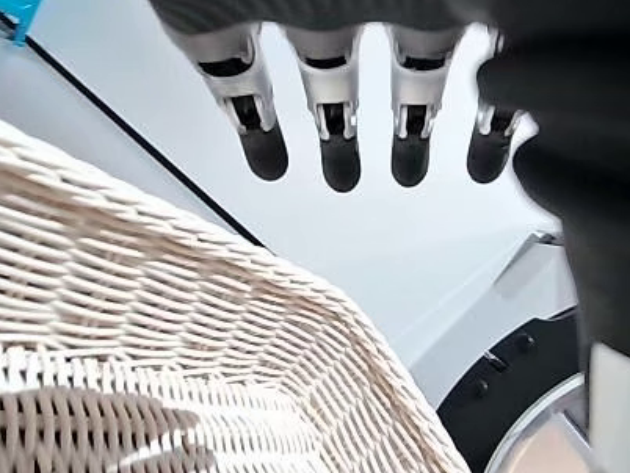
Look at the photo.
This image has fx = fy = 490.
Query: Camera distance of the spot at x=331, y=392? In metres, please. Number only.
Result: 0.317
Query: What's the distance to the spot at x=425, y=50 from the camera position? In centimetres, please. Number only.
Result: 14.5
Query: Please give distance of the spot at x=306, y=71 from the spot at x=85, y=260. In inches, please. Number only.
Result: 5.7
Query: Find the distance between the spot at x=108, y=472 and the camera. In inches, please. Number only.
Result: 8.0
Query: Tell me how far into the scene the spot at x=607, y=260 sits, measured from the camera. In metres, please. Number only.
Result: 0.061
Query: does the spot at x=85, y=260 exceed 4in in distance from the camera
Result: yes
